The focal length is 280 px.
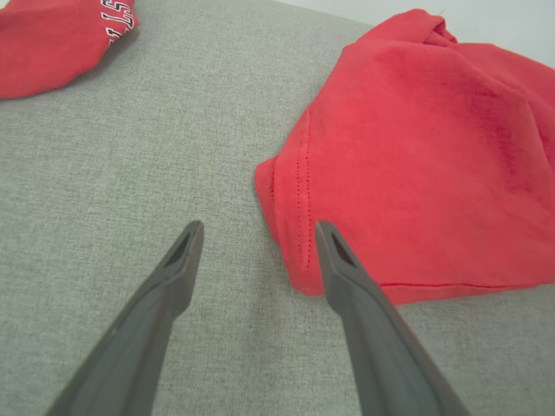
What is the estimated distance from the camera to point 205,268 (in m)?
0.132

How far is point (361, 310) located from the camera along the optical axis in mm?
73

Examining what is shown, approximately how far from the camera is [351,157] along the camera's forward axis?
0.145 m

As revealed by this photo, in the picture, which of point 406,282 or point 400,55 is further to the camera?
point 400,55

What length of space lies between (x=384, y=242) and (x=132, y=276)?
11.7 cm

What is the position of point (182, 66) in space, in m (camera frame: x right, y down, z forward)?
(-0.068, -0.101, 0.193)

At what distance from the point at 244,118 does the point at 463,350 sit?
0.177m

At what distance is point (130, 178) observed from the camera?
0.142 metres

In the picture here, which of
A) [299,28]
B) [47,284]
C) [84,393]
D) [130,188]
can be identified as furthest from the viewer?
[299,28]

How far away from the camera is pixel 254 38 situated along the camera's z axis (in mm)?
238

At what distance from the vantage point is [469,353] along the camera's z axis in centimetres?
14.9

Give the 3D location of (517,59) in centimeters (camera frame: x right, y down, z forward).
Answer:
(18.5, -11.5, 21.9)

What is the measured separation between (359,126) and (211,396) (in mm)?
145

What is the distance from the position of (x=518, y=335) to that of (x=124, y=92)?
269 mm

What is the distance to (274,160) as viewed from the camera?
0.499 ft

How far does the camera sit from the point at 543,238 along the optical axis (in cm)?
16.8

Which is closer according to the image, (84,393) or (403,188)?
(84,393)

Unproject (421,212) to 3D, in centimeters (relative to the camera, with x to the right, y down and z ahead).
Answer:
(7.2, 0.2, 14.7)

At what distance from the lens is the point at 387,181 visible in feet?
0.482

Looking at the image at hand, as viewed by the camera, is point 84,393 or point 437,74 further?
point 437,74

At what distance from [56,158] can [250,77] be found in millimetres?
136

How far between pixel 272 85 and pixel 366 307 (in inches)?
6.92

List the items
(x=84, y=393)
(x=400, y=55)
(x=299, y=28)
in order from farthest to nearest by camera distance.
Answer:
1. (x=299, y=28)
2. (x=400, y=55)
3. (x=84, y=393)
